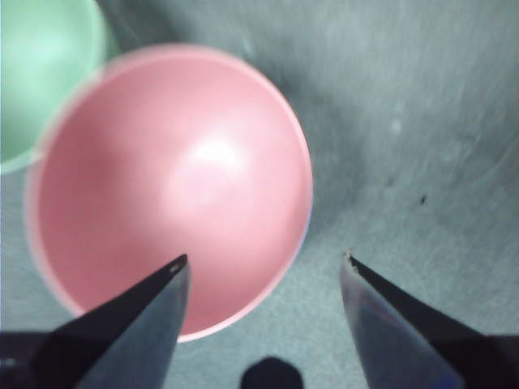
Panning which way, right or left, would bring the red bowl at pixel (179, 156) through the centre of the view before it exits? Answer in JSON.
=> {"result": "left"}
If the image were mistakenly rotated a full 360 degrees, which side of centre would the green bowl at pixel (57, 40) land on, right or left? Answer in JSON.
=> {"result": "left"}
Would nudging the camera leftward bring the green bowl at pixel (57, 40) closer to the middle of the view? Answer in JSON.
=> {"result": "yes"}
